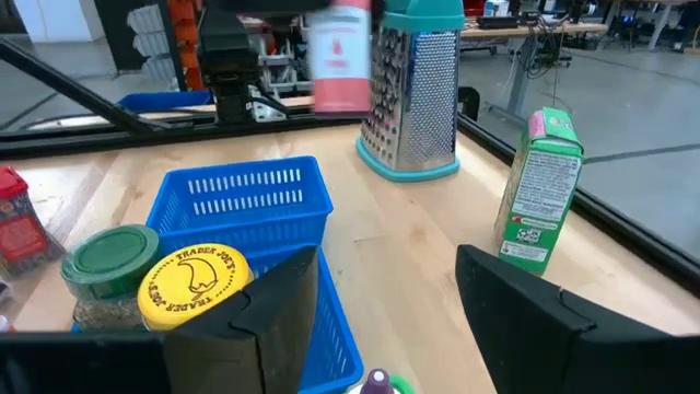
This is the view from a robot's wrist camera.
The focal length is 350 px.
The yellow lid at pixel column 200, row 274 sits 9.9 cm from the gripper's fingertips.
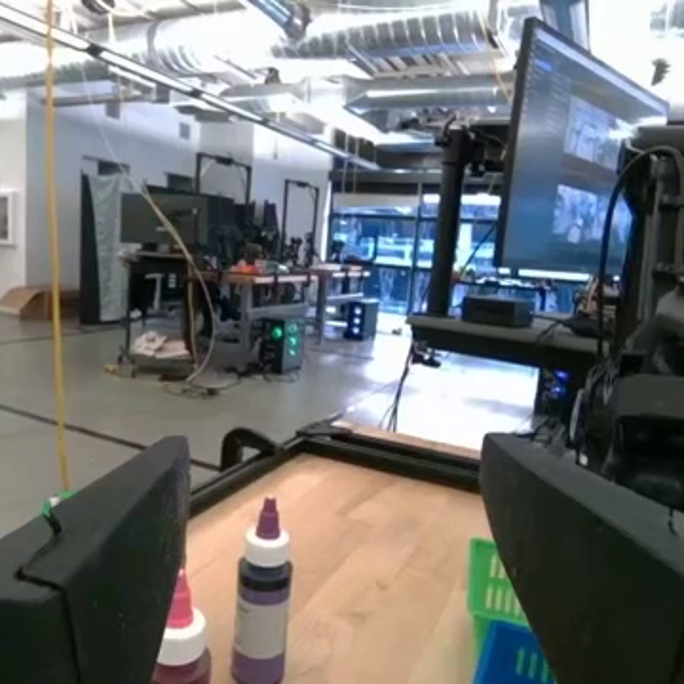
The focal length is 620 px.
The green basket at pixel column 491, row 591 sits 35.2 cm from the gripper's fingertips.
